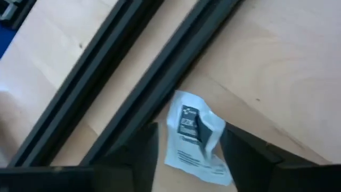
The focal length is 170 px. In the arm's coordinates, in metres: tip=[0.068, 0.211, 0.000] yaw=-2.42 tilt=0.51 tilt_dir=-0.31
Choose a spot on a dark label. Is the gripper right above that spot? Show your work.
Dark label: pixel (193, 135)
Where the gripper would land: (188, 127)
Offset right in the picture: about 0.002 m
Offset up in the picture: about -0.005 m
Picture right, in the arm's axes = (cos(yaw), sin(yaw)) = (cos(-2.42), sin(-2.42)) = (-0.751, -0.661)
Picture up, in the arm's axes = (-sin(yaw), cos(yaw)) = (0.661, -0.751)
Move = offset right * picture right + offset up * picture up = 0.002 * (-0.751, -0.661) + (-0.005) * (0.661, -0.751) = (-0.005, 0.002) m
Goal = tip + move = (0.068, 0.211) + (-0.005, 0.002) = (0.063, 0.213) m
Length of the move = sqrt((-0.005)^2 + 0.002^2) = 0.005 m
Lined up (within 0.02 m)? 0.005 < 0.02, so yes
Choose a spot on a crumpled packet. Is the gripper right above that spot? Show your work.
Crumpled packet: pixel (213, 128)
Where the gripper would land: (188, 127)
Offset right in the picture: about 0.016 m
Offset up in the picture: about 0.001 m
Picture right, in the arm's axes = (cos(yaw), sin(yaw)) = (cos(-2.42), sin(-2.42)) = (-0.751, -0.661)
Picture up, in the arm's axes = (-sin(yaw), cos(yaw)) = (0.661, -0.751)
Move = offset right * picture right + offset up * picture up = 0.016 * (-0.751, -0.661) + 0.001 * (0.661, -0.751) = (-0.011, -0.011) m
Goal = tip + move = (0.068, 0.211) + (-0.011, -0.011) = (0.057, 0.200) m
Length of the move = sqrt((-0.011)^2 + (-0.011)^2) = 0.016 m
Lined up (within 0.02 m)? 0.016 < 0.02, so yes
